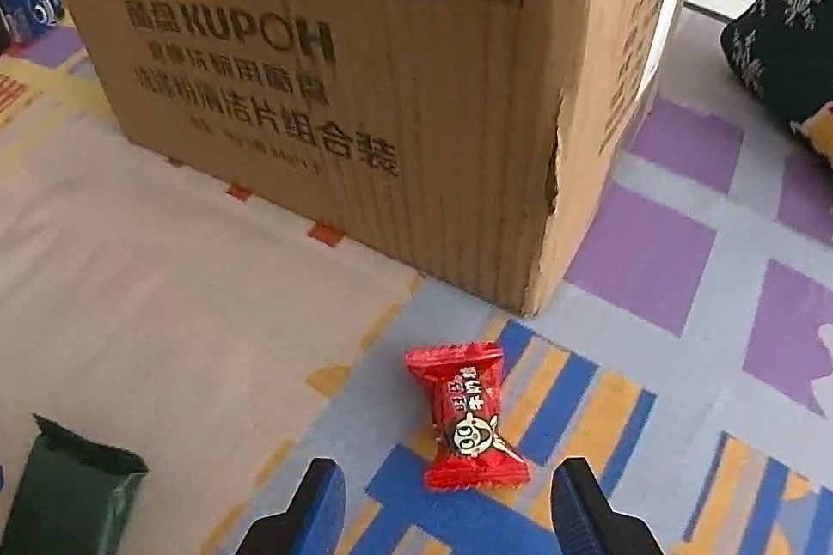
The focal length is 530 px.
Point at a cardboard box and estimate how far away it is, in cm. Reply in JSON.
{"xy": [395, 13], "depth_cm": 9.8}
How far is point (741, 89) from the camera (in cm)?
26.2
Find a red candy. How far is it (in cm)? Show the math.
Pixel: (462, 378)
Opposite edges: (455, 345), (478, 484)
Apparent size = √((478 - 455)² + (484 - 345)²) = 141 px
Actual size ≈ 4.1 cm
Depth = focal length · actual size / apparent size = 530 · 4.1 / 141 = 15.4 cm
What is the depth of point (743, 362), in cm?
16.6
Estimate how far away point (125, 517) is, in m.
0.133
